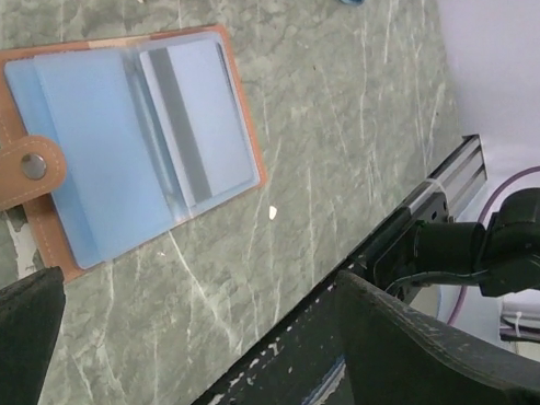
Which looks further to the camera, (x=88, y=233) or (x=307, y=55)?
(x=307, y=55)

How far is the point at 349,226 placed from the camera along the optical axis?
42.1 centimetres

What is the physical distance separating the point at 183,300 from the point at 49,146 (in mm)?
132

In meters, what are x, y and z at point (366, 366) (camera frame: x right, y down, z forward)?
(0.024, 0.041, 0.118)

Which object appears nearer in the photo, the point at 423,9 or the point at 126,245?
the point at 126,245

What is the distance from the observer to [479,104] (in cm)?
69.9

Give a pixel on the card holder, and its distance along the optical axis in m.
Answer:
(116,146), 0.226 m

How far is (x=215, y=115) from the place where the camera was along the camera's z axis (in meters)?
0.276

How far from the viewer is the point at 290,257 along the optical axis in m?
0.350

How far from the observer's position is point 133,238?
227 millimetres

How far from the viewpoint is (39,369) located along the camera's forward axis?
12.2 cm

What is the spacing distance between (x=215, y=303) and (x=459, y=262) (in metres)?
0.268

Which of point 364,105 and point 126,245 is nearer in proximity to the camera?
point 126,245

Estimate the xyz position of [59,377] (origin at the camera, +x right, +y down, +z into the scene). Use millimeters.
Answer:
(-97, 81, 206)

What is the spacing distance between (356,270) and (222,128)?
205 mm

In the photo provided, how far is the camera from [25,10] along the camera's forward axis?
0.206 meters

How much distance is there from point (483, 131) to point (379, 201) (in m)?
0.331

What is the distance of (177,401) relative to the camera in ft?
0.849
